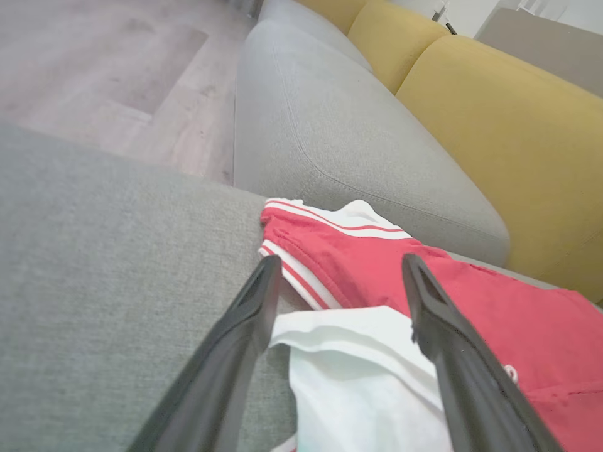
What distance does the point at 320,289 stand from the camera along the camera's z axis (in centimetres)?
17.6

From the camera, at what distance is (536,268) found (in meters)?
0.622

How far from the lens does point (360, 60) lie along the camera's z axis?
1.545 metres

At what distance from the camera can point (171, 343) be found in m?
0.137

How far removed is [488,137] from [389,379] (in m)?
0.924

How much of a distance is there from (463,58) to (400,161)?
80.8cm

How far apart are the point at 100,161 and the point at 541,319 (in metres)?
0.417

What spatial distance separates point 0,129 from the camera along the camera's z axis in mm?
213

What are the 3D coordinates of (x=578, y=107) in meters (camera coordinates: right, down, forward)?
(0.648, -0.283, 0.640)

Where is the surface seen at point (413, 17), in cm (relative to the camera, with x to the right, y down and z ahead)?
(57.4, -107.9, 154.0)

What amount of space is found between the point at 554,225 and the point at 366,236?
0.595 m

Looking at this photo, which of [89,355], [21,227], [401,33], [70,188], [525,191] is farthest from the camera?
[401,33]

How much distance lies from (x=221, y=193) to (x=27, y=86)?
922mm

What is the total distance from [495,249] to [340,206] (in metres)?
0.387

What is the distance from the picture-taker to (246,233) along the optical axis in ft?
0.716

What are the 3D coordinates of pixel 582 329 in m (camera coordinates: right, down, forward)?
(0.311, 0.115, 0.294)

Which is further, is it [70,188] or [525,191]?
[525,191]

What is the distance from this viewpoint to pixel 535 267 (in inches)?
24.57

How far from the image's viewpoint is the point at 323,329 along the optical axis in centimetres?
14.0

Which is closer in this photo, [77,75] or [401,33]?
[77,75]

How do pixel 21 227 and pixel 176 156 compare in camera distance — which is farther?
pixel 176 156

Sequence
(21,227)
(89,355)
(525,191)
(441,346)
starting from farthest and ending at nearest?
(525,191)
(21,227)
(89,355)
(441,346)

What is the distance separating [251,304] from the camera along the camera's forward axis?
0.268 feet
